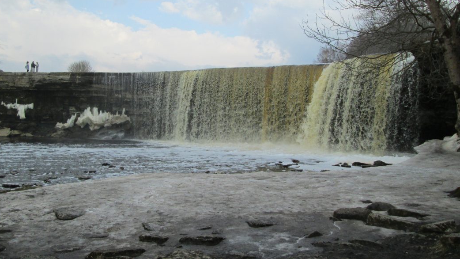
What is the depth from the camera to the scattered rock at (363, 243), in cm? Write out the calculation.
Edge pixels: (348, 240), (382, 246)
True size across the line of sight ≈ 30.9 cm
Apparent size = √((382 - 348)² + (246 - 240)²) = 35 px
Focal length ≈ 380 px
Depth = focal length · true size / apparent size = 380 · 30.9 / 35 = 335.5 cm
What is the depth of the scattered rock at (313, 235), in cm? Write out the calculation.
Edge pixels: (305, 237), (322, 233)
True size across the line of sight ≈ 17.5 cm
Apparent size = √((322 - 305)² + (237 - 233)²) = 17 px
Depth = focal length · true size / apparent size = 380 · 17.5 / 17 = 391.2 cm
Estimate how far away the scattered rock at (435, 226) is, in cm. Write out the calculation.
Edge pixels: (419, 230), (455, 224)
True size across the line of sight ≈ 35.5 cm
Apparent size = √((455 - 419)² + (230 - 224)²) = 36 px
Depth = focal length · true size / apparent size = 380 · 35.5 / 36 = 374.7 cm
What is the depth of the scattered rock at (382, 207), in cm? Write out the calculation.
Edge pixels: (366, 206), (394, 206)
True size across the line of sight ≈ 33.6 cm
Apparent size = 394 - 366 = 28 px
Depth = focal length · true size / apparent size = 380 · 33.6 / 28 = 456.0 cm
